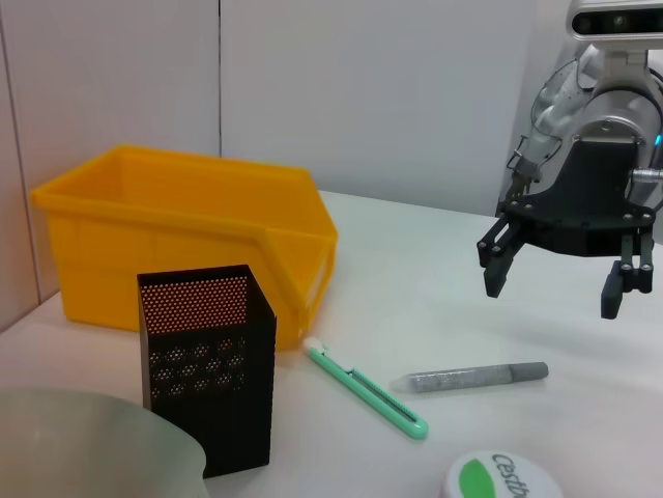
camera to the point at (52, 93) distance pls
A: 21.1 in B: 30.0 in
A
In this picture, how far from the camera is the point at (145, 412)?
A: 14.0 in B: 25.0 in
A
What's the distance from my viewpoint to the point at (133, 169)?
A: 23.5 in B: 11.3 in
A
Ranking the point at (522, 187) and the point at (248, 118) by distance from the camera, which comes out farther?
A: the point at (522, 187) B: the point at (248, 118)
A
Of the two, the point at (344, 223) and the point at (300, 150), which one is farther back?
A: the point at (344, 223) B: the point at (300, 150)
B
